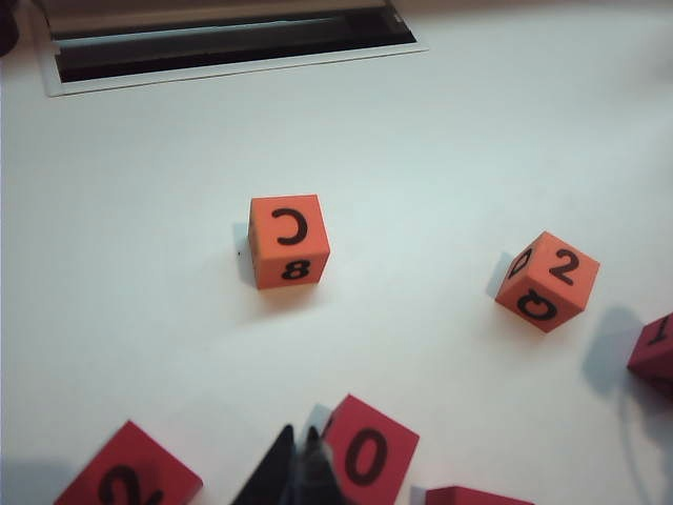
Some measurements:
Direction to move the gripper sideways, toward the orange block seen at (548, 283): right.
the location of the orange block seen at (548, 283) relative to the red block seen at (134, 472), in camera left/right, up/down, forward/back: 266 mm right, 92 mm up and 116 mm forward
